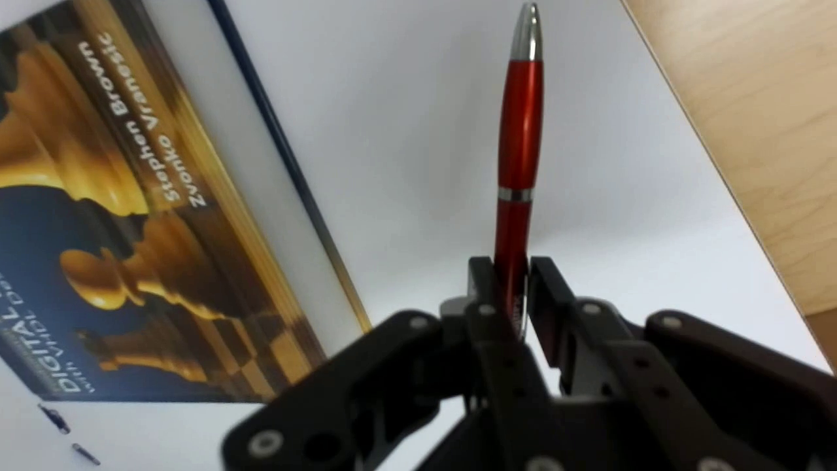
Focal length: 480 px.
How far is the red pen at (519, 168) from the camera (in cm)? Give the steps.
Real size ≈ 1.2 cm
Edge pixels: (498, 167), (537, 170)
Size in pixels = √((537 − 498)² + (170 − 167)²) = 39 px
Depth = focal length × real size / size in pixels = 480 × 1.2 / 39 = 14.8 cm
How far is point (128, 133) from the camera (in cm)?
17.8
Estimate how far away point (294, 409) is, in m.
0.09
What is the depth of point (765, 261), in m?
0.18
